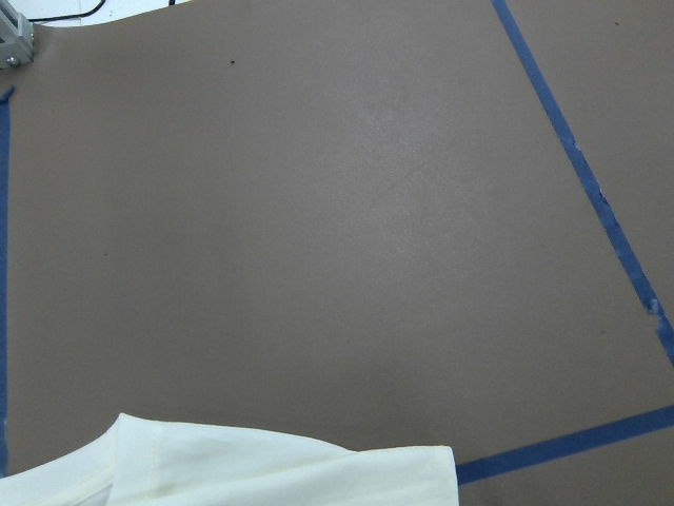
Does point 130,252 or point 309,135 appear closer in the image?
point 130,252

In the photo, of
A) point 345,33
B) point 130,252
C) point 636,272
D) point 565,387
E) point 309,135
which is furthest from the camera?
point 345,33

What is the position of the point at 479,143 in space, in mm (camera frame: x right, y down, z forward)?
(98, -75, 338)

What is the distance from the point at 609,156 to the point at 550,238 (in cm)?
7.5

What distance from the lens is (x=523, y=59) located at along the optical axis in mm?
361

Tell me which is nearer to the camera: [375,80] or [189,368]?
[189,368]

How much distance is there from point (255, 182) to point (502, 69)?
0.20 m

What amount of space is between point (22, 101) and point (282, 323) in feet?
0.94

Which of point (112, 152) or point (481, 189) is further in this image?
point (112, 152)

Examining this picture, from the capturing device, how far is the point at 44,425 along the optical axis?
11.48 inches

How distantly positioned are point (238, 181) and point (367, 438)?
0.622 ft

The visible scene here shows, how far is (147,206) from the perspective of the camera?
342 millimetres

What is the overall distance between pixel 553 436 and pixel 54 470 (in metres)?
0.28

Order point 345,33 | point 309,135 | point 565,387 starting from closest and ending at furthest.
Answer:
point 565,387, point 309,135, point 345,33

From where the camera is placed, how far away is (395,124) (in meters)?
0.35

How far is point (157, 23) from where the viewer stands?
0.41 meters

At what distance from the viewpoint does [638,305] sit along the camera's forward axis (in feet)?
0.94

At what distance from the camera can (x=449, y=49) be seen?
1.217 feet

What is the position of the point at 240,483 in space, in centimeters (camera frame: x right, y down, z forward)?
(-5.4, 12.8, 26.9)

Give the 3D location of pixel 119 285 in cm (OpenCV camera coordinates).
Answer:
(-14.4, 2.2, 32.2)

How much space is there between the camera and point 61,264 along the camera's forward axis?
33.1 cm

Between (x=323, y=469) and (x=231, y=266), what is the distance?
0.14m

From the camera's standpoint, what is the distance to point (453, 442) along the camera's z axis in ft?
0.88
